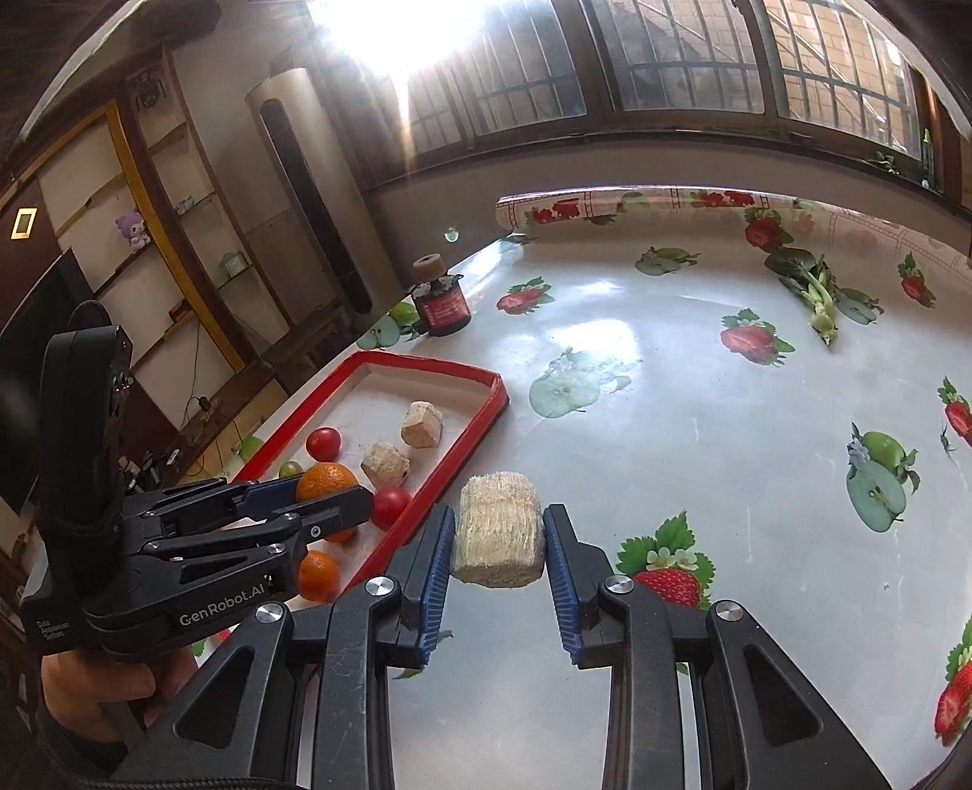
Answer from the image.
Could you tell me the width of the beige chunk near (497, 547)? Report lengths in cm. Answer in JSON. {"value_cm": 2.7}
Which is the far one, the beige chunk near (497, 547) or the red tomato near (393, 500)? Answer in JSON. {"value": "red tomato"}
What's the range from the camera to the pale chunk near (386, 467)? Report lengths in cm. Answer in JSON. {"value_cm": 26.0}
